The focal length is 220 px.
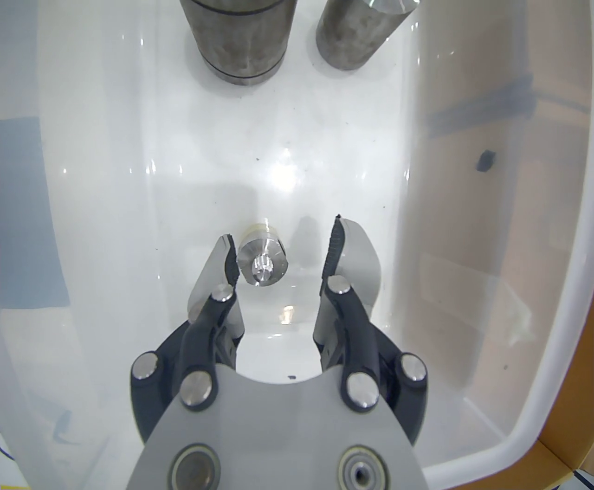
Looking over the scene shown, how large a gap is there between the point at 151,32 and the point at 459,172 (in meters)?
0.189

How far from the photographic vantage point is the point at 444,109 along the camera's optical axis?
12.0 centimetres

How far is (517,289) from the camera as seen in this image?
0.087 m

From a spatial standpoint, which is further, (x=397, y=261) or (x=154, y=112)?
(x=397, y=261)

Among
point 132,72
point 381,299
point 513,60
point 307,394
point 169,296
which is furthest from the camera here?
point 381,299

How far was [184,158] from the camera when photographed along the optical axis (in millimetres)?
134

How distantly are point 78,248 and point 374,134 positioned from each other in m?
0.198

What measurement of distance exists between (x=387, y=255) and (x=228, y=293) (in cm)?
12.5

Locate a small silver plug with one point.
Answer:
(261, 265)

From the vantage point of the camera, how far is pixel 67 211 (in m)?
0.120

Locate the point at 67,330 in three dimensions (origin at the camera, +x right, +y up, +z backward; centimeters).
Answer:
(-15.0, -6.3, -14.0)

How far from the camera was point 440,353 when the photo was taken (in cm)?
12.9

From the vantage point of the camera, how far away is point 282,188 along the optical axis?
0.146 m

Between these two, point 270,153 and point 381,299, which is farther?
point 381,299

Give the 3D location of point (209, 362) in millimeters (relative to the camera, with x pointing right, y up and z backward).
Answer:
(-23, -37, -63)

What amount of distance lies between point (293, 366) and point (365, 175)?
0.154 metres

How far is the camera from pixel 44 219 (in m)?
0.119

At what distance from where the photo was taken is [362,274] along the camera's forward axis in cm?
9.7
